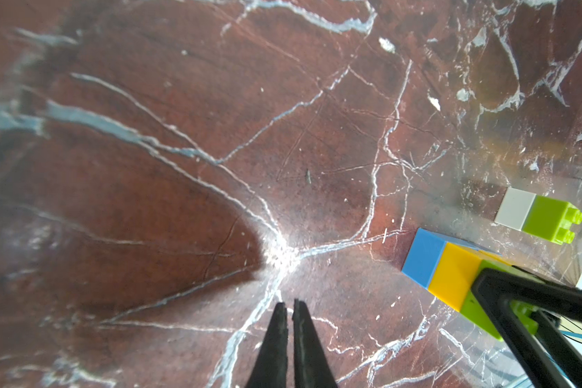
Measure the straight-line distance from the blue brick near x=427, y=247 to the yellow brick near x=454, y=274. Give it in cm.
2.0
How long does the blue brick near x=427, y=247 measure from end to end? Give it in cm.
3.2
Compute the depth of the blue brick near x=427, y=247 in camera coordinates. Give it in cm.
15.3
